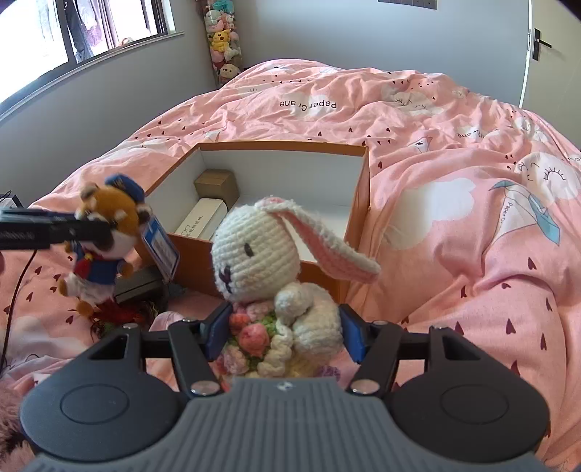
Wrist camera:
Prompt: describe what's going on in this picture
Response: a black gripper is holding a white knitted bunny with a pink ear and colorful bits on its front, over a bed with pink patterned bedding. behind it is an open box with a white inside and a couple of smaller boxes in it, and another gripper on the left is by an orange and white plush toy. there's a window on the left and a door at the top right.

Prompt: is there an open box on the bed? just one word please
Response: yes

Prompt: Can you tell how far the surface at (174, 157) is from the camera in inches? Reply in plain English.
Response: Depth: 22.6 inches.

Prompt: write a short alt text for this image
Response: a black robot gripper holds a white knitted bunny above a pink bed with an open box on it.

